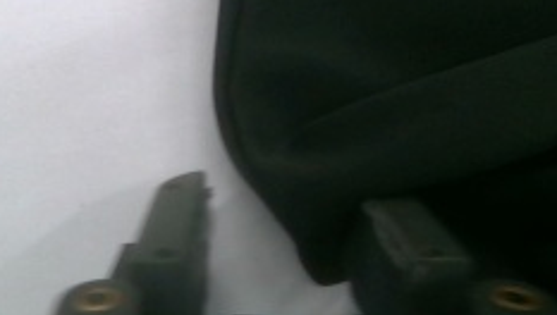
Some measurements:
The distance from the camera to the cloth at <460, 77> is 10.9 cm.
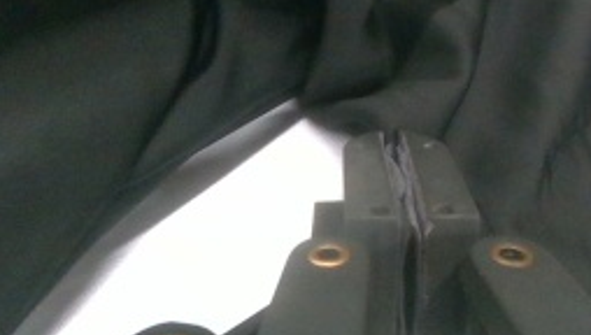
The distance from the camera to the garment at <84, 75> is 11.1 cm.
